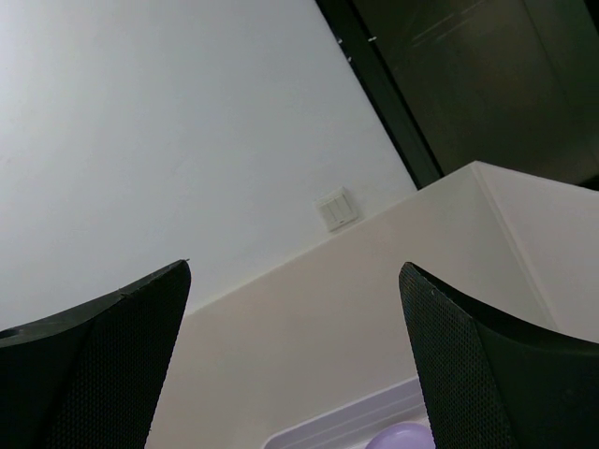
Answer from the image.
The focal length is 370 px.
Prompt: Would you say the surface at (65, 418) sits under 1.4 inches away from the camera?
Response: Nope

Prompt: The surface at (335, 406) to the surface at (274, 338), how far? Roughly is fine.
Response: 10 inches

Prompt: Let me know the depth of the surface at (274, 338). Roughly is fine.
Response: 39 inches

